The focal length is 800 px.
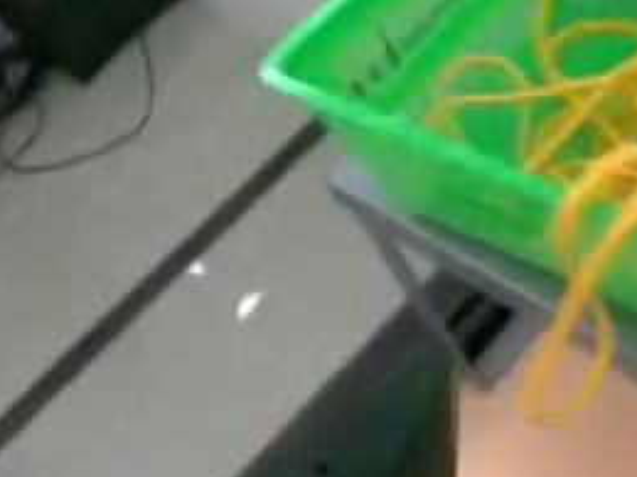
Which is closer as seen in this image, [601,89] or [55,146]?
[601,89]

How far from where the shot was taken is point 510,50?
24.2 centimetres

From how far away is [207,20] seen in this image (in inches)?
88.73

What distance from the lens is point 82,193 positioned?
6.621ft

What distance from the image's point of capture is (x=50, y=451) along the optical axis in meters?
1.603

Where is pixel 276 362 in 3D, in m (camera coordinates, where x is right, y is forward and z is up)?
(-0.067, 1.496, -0.224)

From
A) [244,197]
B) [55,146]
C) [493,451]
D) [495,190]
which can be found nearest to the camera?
[495,190]

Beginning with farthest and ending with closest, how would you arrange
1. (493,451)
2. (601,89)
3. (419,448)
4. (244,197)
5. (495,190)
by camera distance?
(244,197) > (493,451) > (601,89) > (495,190) > (419,448)

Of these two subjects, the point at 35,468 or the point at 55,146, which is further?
the point at 55,146

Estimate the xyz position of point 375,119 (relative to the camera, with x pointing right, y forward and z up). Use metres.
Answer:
(0.013, 0.175, 0.026)

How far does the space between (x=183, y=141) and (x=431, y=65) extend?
1.795 meters

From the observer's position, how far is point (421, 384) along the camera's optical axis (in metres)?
0.090

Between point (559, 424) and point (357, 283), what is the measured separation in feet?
3.873

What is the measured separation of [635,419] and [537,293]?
165 mm

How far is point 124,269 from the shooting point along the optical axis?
5.920ft

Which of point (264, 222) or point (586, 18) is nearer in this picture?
point (586, 18)

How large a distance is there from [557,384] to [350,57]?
0.206 meters

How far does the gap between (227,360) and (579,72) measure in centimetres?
136.1

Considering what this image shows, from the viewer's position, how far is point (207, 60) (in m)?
2.144

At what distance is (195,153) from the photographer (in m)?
1.939

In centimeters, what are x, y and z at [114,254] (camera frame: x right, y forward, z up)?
(-41.8, 185.0, -3.4)

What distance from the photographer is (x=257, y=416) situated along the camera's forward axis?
1447 millimetres

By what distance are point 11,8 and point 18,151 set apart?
35.1 centimetres
